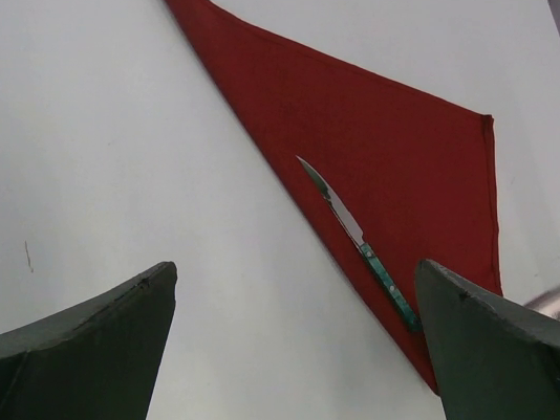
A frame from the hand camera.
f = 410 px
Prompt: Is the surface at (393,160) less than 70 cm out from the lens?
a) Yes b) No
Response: a

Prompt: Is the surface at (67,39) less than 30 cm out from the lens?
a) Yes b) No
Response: b

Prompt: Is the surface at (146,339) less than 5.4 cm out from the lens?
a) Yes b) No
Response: b

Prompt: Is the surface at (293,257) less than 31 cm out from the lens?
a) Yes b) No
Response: b

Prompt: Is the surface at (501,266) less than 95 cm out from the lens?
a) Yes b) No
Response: a

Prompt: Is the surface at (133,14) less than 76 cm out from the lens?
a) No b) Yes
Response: b

